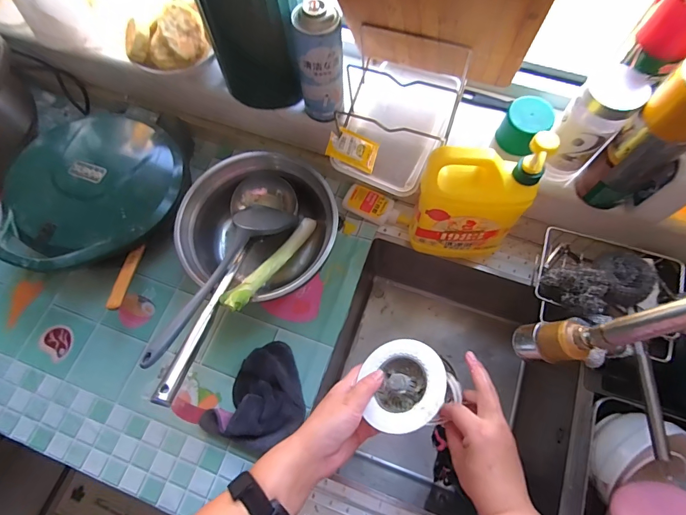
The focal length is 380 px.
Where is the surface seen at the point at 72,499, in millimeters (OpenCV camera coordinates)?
(-911, 816, 1330)

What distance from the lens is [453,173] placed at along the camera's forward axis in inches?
19.65

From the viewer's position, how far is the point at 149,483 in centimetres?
60.5

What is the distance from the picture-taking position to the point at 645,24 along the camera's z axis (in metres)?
0.419

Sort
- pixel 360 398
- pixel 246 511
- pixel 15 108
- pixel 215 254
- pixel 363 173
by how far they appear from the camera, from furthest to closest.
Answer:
1. pixel 15 108
2. pixel 215 254
3. pixel 363 173
4. pixel 360 398
5. pixel 246 511

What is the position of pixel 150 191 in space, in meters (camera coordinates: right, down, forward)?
(-0.330, -0.113, 0.667)

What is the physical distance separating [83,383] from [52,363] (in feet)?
0.229

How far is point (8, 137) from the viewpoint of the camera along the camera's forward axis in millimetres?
729

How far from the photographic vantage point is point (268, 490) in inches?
15.00

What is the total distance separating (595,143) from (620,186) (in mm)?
77

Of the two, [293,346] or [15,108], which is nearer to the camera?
[293,346]

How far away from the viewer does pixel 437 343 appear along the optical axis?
850 millimetres

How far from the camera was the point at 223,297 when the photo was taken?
0.543 metres

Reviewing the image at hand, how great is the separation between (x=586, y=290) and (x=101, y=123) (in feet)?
3.047

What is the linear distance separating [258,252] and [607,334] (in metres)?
0.504

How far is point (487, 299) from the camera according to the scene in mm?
853

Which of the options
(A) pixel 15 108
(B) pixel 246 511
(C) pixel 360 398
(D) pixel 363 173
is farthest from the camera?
(A) pixel 15 108

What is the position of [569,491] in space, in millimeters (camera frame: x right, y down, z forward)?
(331, 341, 560)

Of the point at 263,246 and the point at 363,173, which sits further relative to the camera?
the point at 263,246

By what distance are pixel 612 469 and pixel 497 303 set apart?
370 millimetres

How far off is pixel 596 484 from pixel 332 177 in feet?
2.122

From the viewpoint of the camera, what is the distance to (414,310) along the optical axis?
2.899 ft
